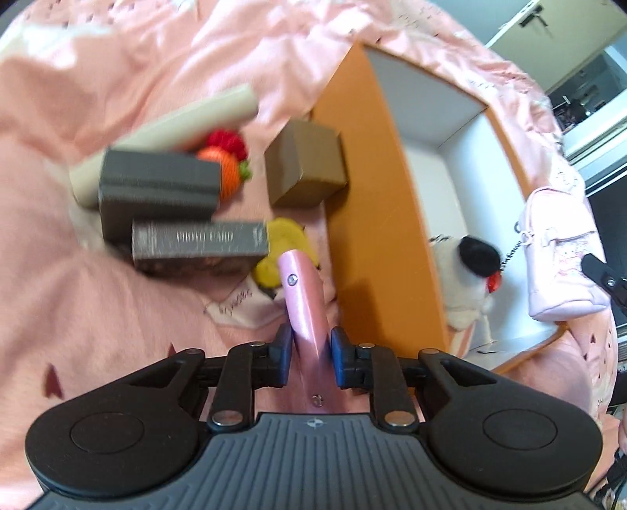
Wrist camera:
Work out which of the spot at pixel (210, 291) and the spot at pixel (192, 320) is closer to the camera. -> The spot at pixel (192, 320)
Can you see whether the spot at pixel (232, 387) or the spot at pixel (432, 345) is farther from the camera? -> The spot at pixel (432, 345)
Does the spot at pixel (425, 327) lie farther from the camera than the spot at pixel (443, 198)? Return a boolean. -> False
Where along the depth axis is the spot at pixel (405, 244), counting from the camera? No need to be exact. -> Approximately 18 cm
